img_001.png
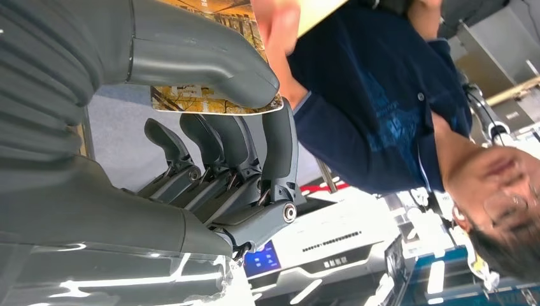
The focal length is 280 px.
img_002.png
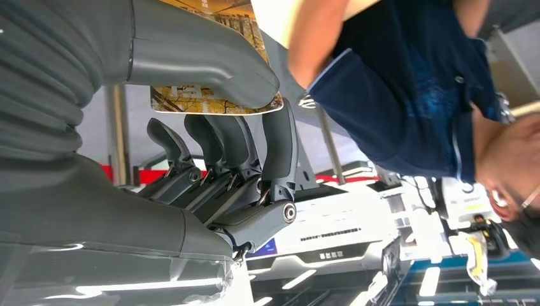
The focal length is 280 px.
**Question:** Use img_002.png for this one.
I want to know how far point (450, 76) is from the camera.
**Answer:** 48 cm

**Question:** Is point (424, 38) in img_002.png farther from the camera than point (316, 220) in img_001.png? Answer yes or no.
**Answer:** no

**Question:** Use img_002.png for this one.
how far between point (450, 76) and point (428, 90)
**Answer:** 5 cm

